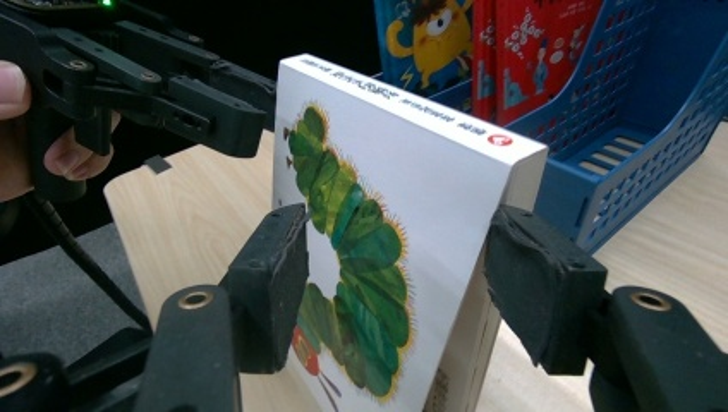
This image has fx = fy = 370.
> Measure how far the blue slotted file rack at (636,172) and the green caterpillar cover at (387,172) are from each other. Answer in metres. Tell me briefly.
Close to 0.235 meters.
> How far is the blue slotted file rack at (636,172) from where the picture was taken (metres)? Tell me briefly.
The depth is 0.265 meters.
> Let me know the depth of the green caterpillar cover at (387,172). Answer in metres. Tell me briefly.
0.122 meters, roughly.
> Camera distance of point (404,187) (metres)? Tell me briefly.
Around 0.116 meters.
> Point (421,42) and point (414,126): which is further from the camera? Tell me briefly.
Point (421,42), it's more distant.
